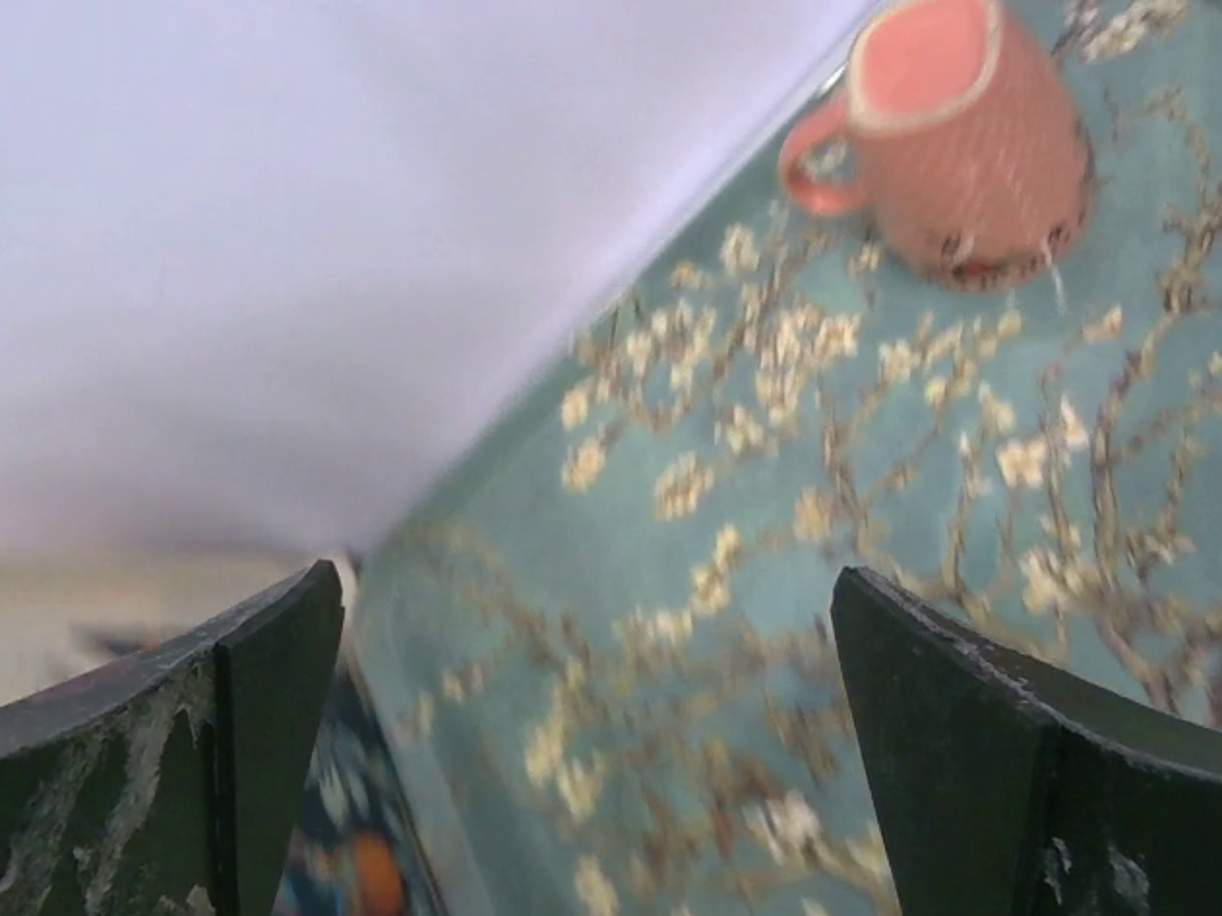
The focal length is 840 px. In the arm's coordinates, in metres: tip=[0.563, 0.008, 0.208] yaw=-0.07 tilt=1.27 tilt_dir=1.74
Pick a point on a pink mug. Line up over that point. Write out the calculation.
Pink mug: at (955, 117)
Going straight down, the gripper lands at: (917, 660)
Offset right in the image ≈ 0.056 m
Offset up in the image ≈ 0.133 m
Image right, in the arm's axes = (cos(yaw), sin(yaw)) = (cos(-0.07), sin(-0.07)) = (0.998, -0.070)
Image up, in the arm's axes = (-sin(yaw), cos(yaw)) = (0.070, 0.998)
Move = offset right * image right + offset up * image up = 0.056 * (0.998, -0.070) + 0.133 * (0.070, 0.998) = (0.065, 0.129) m
Goal = tip + move = (0.563, 0.008) + (0.065, 0.129) = (0.628, 0.137) m
Length of the move = sqrt(0.065^2 + 0.129^2) = 0.144 m
Lined up before the move (within 0.02 m)? 0.144 >= 0.02, so no
